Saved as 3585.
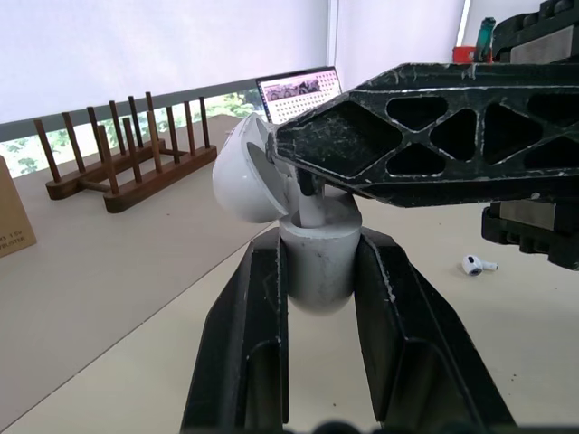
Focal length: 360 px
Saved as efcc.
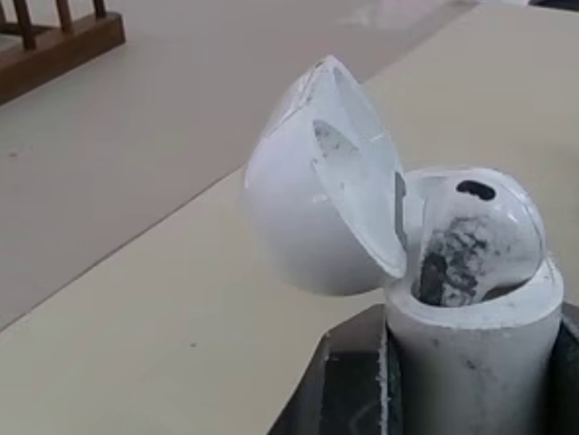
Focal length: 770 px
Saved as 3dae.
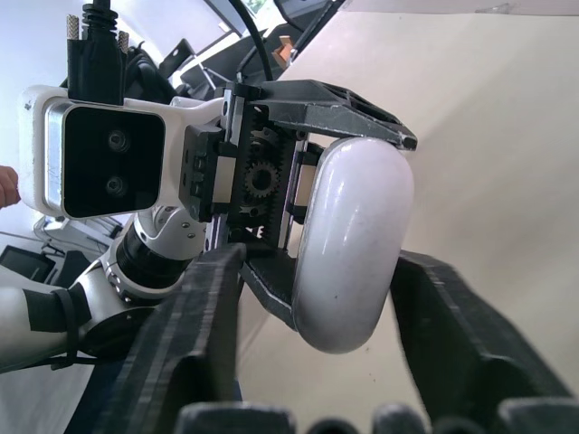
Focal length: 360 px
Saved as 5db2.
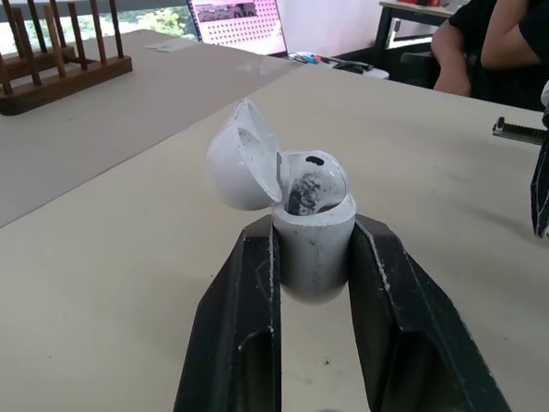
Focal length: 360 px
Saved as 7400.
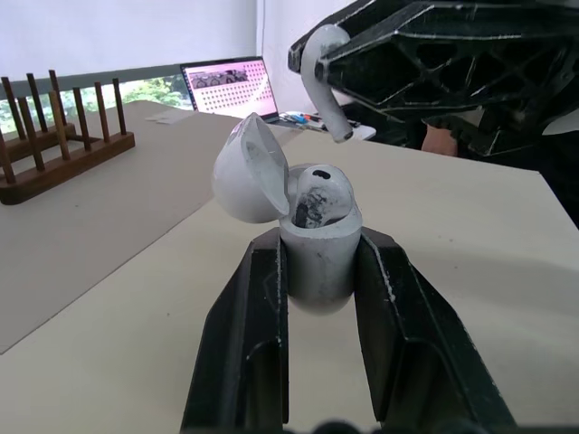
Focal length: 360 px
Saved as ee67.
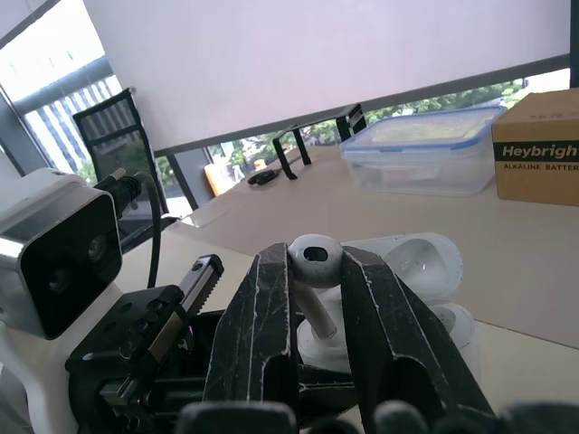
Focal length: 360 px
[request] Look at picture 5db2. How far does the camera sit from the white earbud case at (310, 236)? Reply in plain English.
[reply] Approximately 0.080 m.
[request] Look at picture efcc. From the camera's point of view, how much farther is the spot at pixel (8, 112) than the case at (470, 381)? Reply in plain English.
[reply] The spot at pixel (8, 112) is farther by 0.373 m.
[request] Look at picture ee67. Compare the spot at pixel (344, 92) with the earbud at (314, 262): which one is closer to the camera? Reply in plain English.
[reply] The nearer one is the earbud at (314, 262).
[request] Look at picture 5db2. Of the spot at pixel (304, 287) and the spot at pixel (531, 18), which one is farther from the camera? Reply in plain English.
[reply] The spot at pixel (531, 18), by depth.
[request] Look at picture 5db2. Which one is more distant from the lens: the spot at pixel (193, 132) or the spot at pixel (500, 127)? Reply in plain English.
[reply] That would be the spot at pixel (193, 132).
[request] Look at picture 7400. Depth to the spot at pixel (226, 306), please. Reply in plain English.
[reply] 0.067 m from the camera.
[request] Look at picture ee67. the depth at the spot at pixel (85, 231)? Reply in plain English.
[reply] 0.121 m, roughly.
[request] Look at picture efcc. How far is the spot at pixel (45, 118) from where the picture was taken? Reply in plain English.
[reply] 0.445 m.
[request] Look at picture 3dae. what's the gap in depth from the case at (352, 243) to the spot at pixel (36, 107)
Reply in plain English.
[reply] 0.048 m.
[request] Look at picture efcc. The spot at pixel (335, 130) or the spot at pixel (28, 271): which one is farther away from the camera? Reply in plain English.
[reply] The spot at pixel (28, 271).
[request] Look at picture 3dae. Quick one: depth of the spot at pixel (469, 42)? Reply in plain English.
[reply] Approximately 0.320 m.
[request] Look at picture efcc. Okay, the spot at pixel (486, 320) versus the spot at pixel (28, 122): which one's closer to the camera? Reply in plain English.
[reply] Closer: the spot at pixel (486, 320)
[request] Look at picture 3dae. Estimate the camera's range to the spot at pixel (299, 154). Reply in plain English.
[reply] Estimated at 0.142 m.
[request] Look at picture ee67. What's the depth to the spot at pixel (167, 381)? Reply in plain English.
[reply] About 0.122 m.
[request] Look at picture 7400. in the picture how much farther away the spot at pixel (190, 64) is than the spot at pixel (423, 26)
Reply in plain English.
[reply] by 0.873 m
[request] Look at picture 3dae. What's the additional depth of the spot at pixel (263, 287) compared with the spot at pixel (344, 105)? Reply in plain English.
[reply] About 0.030 m.
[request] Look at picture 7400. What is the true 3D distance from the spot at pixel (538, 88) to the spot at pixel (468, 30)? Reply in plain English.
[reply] Just about 0.036 m.
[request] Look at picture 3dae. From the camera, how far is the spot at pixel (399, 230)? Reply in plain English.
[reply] 0.074 m from the camera.
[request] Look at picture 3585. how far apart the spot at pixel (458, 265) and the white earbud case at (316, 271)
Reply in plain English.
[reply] 0.254 m
